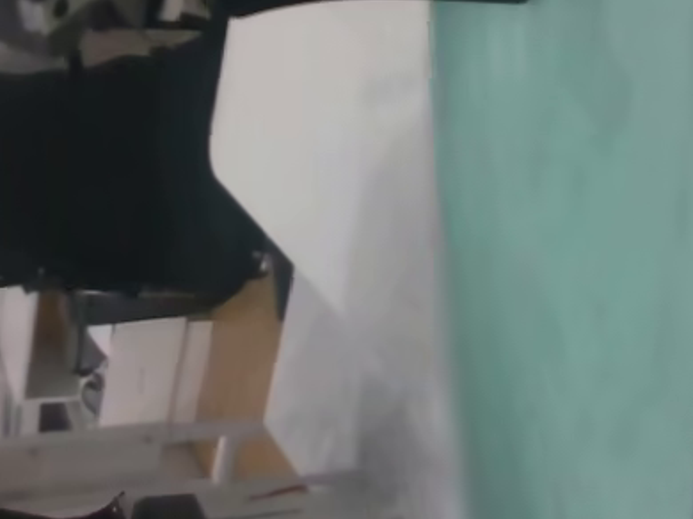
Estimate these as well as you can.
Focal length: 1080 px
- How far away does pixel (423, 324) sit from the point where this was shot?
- 0.554 meters
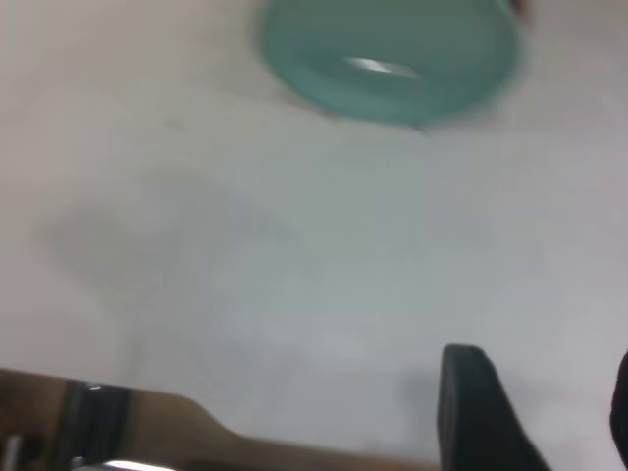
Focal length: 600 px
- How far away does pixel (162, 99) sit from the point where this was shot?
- 0.562 meters
